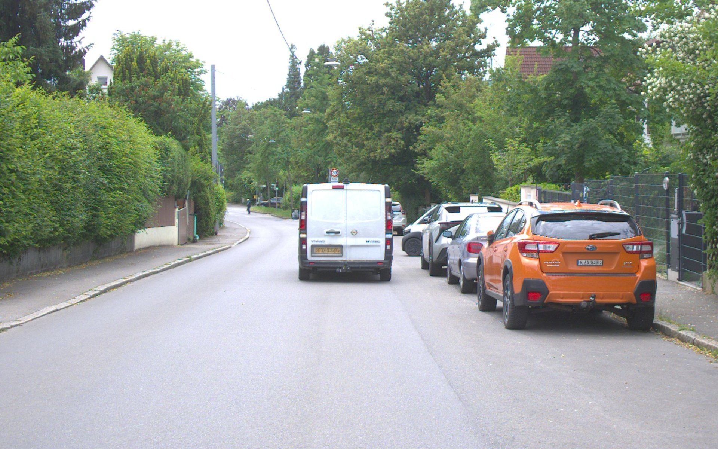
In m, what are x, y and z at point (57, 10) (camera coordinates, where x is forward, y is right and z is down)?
(33.78, -7.90, -5.49)

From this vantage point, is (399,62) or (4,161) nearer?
(4,161)

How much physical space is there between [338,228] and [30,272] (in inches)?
229

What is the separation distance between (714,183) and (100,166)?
13.4m

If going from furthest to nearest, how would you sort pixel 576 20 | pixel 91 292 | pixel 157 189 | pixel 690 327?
pixel 576 20 → pixel 157 189 → pixel 91 292 → pixel 690 327

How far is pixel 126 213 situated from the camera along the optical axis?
1208 inches

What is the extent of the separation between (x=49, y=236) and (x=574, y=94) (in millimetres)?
21842

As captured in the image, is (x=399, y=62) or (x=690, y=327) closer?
(x=690, y=327)

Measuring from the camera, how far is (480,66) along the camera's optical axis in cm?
7414

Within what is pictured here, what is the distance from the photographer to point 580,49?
145ft

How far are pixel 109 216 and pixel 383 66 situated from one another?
45940 mm

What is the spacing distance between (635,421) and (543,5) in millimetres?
36291

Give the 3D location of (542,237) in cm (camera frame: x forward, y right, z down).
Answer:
(1538, 223, 21)

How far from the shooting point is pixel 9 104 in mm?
20703

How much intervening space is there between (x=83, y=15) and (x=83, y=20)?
0.35ft

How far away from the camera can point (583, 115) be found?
41.3m

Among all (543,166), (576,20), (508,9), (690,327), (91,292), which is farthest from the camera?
(543,166)

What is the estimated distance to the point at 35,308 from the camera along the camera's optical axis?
18769mm

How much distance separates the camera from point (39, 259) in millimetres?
24509

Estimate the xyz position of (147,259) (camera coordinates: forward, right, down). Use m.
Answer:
(33.08, -5.39, 1.02)

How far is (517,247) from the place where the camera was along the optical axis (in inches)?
638

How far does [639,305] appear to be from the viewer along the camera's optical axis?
1519cm

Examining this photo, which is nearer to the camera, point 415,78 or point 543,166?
point 543,166
